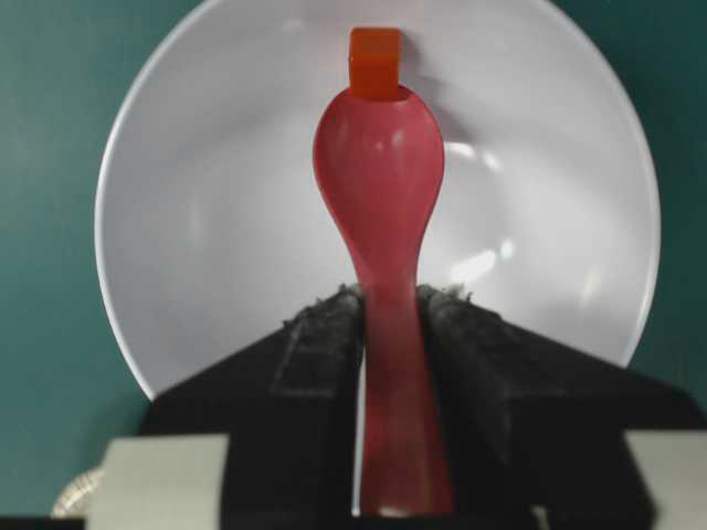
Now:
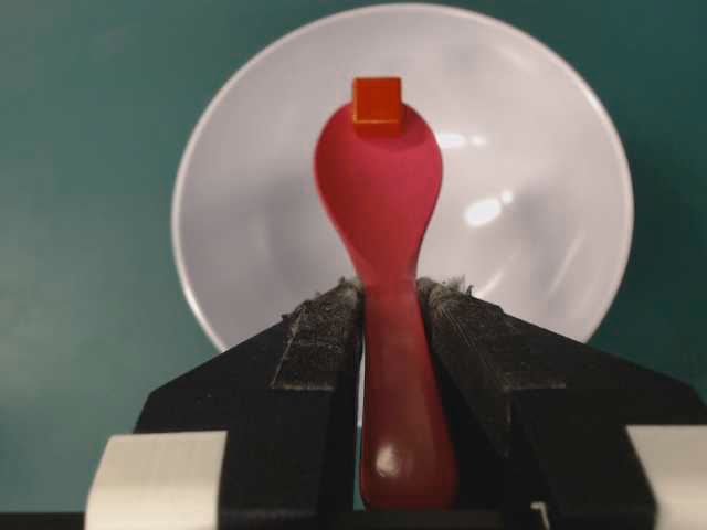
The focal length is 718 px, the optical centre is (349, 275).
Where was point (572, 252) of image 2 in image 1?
[572, 297]
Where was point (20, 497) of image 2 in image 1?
out of view
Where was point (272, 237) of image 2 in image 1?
[223, 220]
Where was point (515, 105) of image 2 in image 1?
[533, 89]
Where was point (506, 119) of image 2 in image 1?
[520, 99]
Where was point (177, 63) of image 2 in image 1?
out of view
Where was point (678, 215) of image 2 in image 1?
[705, 203]
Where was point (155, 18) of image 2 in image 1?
out of view
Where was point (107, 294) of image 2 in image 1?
[38, 241]
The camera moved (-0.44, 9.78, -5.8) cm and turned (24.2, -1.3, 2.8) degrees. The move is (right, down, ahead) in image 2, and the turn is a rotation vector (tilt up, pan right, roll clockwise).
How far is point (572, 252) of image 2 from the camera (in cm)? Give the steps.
Match in image 1: (572, 297)
Lens distortion: small
Without the rotation = (572, 297) rotated by (-24.2, 1.3, -2.8) degrees = (624, 612)
Disparity in y = 612 - 252 = 360 px
Pixels from centre = 612 - 275 = 337 px
Depth = (focal length * move down - pixels from centre * move ahead) / disparity = (718 * 9.78 - 337 * (-5.8)) / 360 = (7022.04 - (-1954.6)) / 360 = 8976.64 / 360 = 24.9 cm
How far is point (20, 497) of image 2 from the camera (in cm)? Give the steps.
Match in image 1: out of view, so can't triangulate
Depth by eye ≈ 29.2 cm
